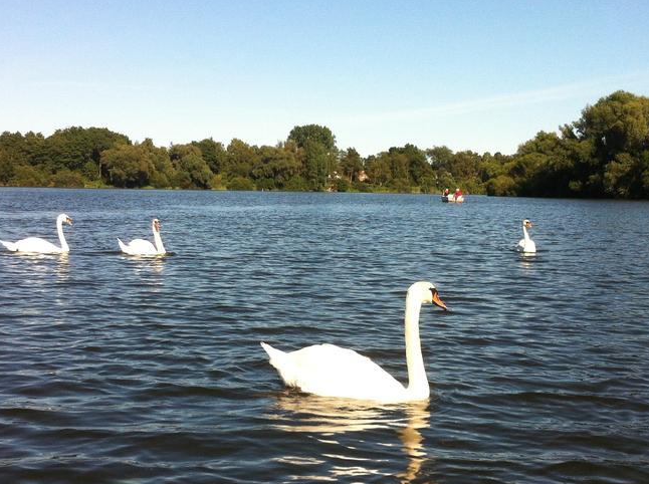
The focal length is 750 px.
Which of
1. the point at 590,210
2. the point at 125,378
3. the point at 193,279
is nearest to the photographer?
the point at 125,378

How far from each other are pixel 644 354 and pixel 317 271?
11.3 m

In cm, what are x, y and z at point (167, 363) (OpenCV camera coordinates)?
(-208, 161, 989)

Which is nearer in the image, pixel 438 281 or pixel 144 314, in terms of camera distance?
pixel 144 314

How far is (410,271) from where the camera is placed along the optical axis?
71.0 feet

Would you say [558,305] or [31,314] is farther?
[558,305]

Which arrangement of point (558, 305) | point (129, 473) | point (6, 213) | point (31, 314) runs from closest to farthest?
point (129, 473) → point (31, 314) → point (558, 305) → point (6, 213)

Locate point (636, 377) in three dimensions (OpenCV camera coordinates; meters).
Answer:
(4.07, 1.76, 9.79)

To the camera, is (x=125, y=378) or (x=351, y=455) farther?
(x=125, y=378)

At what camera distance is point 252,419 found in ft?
25.1

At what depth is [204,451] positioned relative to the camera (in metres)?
6.69

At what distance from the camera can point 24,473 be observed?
19.9ft

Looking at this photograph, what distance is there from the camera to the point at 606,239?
3475 cm

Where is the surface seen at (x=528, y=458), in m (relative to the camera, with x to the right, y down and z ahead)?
(1.84, 1.95, 6.76)

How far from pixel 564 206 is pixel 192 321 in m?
72.4

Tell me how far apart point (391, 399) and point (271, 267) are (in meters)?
14.0

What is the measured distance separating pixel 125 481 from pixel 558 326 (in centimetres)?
931

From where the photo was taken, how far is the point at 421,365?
27.7 ft

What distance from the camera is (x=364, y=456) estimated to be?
6703 millimetres

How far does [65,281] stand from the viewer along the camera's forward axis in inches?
700

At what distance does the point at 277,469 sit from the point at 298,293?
34.7 feet

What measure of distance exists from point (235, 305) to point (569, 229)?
31944 millimetres

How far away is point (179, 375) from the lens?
9.27 meters
